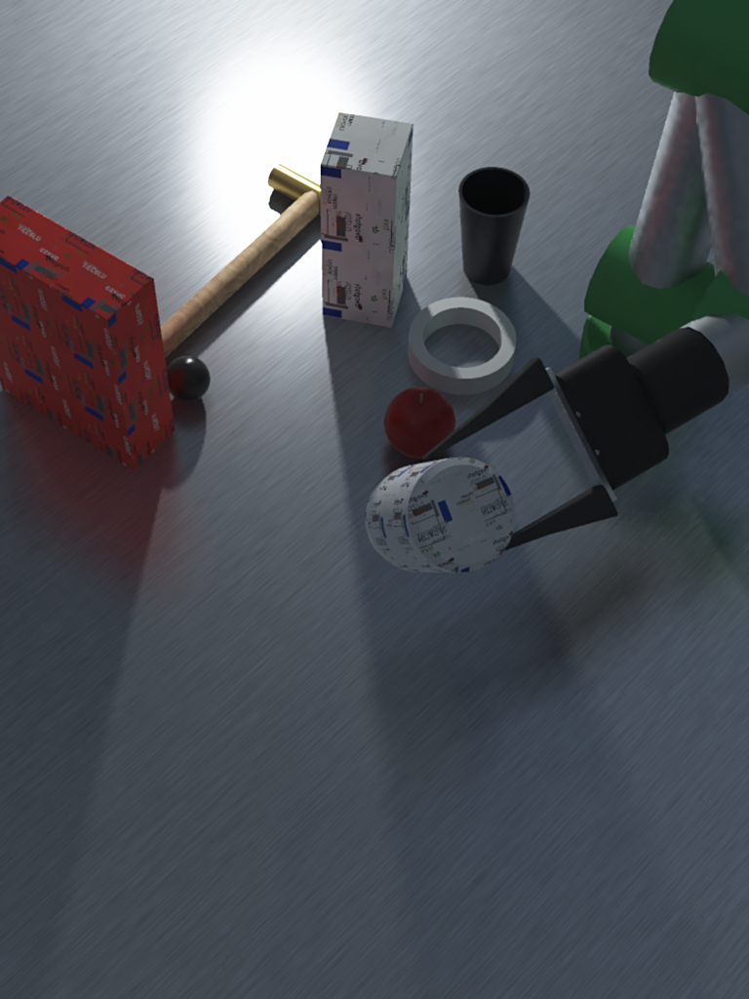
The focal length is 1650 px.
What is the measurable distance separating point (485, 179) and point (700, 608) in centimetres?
47.3

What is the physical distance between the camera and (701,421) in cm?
154.6

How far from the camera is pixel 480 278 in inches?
64.39

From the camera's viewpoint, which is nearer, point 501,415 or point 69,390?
point 501,415

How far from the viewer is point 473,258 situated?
1614mm

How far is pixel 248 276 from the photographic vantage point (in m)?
1.627

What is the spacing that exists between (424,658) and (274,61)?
776 millimetres

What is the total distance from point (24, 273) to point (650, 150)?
2.389 feet

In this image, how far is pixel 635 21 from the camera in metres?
1.882

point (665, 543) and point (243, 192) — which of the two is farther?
point (243, 192)

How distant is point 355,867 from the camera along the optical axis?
4.216ft

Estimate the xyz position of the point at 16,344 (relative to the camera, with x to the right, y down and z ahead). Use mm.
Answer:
(-320, -138, 1472)

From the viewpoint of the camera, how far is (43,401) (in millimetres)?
1520

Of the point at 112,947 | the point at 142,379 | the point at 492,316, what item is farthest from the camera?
the point at 492,316

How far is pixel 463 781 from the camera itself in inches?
52.31

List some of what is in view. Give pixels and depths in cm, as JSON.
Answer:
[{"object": "jar", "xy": [441, 516], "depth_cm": 122.6}]

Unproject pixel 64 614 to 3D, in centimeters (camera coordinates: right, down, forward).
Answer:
(-26.6, 9.8, 141.5)

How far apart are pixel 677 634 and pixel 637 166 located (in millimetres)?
575
